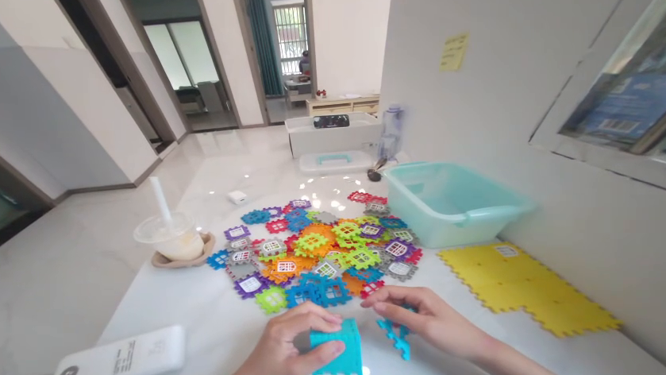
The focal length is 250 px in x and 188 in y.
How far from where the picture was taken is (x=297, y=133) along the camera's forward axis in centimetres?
102.9

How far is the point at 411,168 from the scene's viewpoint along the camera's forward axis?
0.588m

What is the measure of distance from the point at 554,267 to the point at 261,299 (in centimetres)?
48.2

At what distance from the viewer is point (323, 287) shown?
0.372 meters

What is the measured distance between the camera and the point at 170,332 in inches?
11.37

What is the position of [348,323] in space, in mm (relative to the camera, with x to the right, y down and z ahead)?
(18, 214, 271)

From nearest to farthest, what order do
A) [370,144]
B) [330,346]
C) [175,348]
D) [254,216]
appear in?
[330,346]
[175,348]
[254,216]
[370,144]

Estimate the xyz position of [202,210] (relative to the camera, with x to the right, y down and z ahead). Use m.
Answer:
(-0.353, 0.079, 0.620)

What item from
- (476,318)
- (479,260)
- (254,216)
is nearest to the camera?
(476,318)

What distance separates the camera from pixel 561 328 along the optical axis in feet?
1.079

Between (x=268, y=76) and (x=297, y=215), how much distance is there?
699.3 cm

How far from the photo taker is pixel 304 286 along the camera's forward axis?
0.377 metres

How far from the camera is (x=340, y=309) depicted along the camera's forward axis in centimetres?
35.3

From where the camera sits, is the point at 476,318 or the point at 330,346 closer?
the point at 330,346

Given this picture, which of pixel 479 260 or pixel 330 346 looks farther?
pixel 479 260

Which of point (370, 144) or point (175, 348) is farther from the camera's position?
point (370, 144)

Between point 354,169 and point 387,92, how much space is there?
1.123 ft

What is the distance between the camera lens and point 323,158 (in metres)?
0.910

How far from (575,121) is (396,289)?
39.8 centimetres

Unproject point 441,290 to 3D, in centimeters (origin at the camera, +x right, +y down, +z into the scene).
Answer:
(16.9, 21.5, 38.4)

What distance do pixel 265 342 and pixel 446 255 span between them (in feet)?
1.190

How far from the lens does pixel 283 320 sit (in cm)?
25.1

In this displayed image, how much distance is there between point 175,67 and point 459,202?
26.044ft
